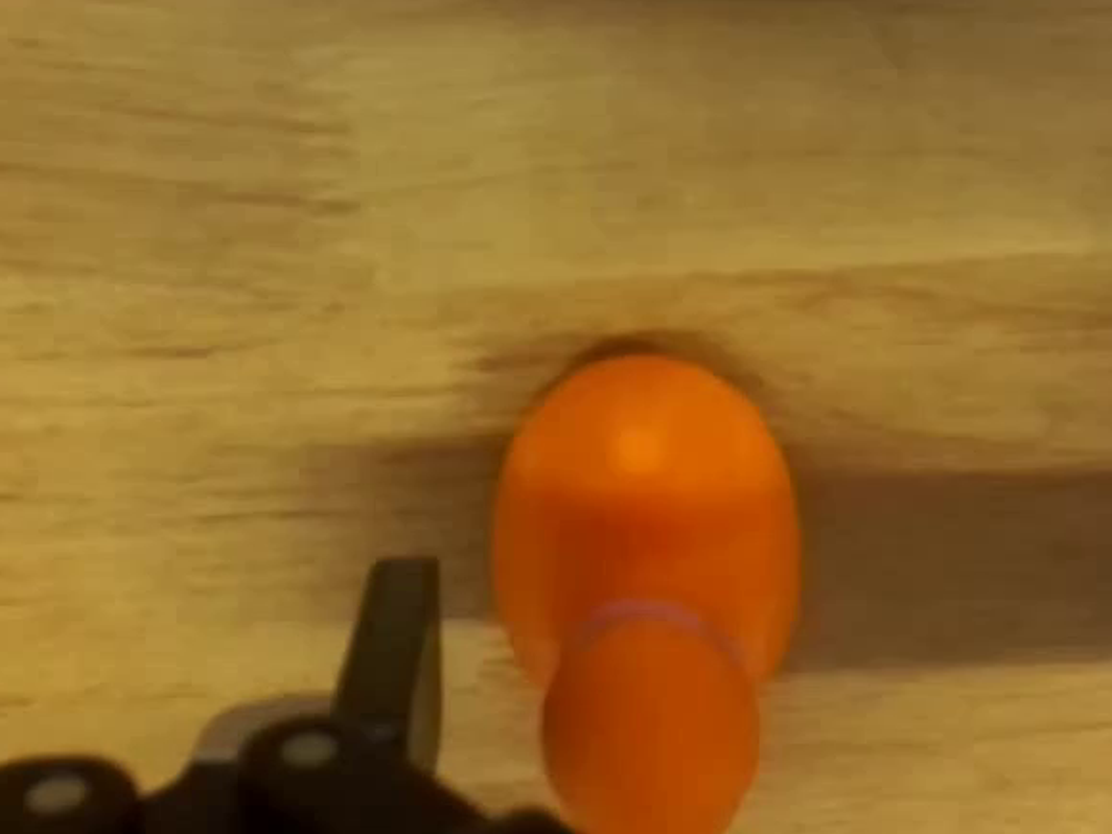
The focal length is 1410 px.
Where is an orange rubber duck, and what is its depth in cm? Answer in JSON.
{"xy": [647, 528], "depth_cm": 15.5}
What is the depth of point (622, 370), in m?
0.16
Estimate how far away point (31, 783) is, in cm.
10.6
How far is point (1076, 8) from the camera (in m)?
0.15
